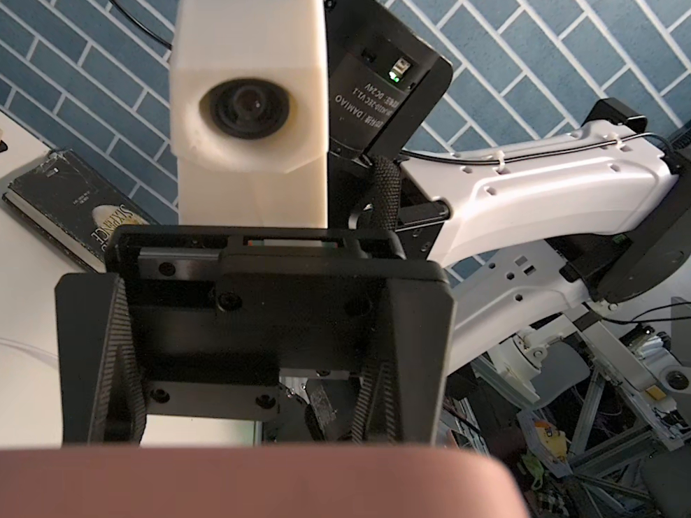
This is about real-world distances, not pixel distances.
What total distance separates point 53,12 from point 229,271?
0.613 metres

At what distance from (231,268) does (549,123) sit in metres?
0.676

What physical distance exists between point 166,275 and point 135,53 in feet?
1.851

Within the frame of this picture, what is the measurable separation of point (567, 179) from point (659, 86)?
486 mm

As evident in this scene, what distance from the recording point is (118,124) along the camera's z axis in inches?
24.14

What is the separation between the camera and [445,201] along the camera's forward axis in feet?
0.933

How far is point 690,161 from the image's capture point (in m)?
0.364

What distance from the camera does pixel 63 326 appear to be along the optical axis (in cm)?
10.9

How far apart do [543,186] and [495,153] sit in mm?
34

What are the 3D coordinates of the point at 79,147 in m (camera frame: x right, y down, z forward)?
(-0.391, -0.154, 0.617)

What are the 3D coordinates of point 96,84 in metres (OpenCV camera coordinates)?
(-0.344, -0.226, 0.583)

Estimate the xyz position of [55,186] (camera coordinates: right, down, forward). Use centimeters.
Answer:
(-32.8, -7.7, 46.9)

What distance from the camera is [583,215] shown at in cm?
35.4

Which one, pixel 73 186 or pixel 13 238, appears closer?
pixel 13 238

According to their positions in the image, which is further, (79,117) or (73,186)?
(79,117)

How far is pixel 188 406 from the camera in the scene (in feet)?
0.489

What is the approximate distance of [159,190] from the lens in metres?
0.669

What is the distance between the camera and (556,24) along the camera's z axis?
651 mm

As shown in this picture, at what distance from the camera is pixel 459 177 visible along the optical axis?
0.302 m

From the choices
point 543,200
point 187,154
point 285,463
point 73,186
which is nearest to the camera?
point 285,463

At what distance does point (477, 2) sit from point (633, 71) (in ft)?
0.725

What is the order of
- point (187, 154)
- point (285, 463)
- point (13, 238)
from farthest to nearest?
1. point (13, 238)
2. point (187, 154)
3. point (285, 463)

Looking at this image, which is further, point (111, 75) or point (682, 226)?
point (111, 75)
